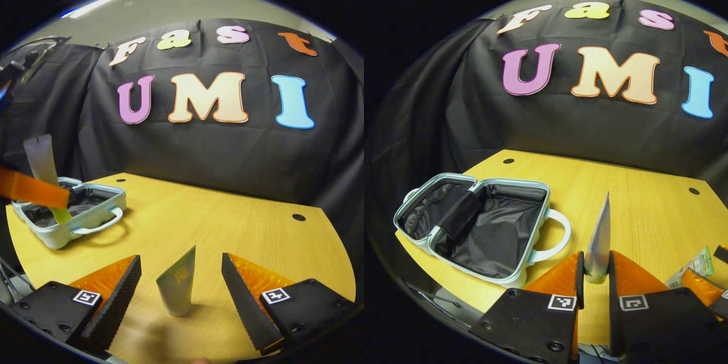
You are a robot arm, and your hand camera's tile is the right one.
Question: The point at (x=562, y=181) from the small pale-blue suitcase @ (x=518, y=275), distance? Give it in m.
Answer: ~0.394 m

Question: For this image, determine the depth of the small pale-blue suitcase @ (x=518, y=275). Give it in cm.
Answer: ~22.1 cm

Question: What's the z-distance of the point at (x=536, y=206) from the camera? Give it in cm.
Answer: ~43.4 cm

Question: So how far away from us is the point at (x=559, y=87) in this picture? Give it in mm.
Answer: ~562 mm

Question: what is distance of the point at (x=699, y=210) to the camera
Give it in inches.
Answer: ~13.0 in

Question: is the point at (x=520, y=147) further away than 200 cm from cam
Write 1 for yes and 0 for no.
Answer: 0

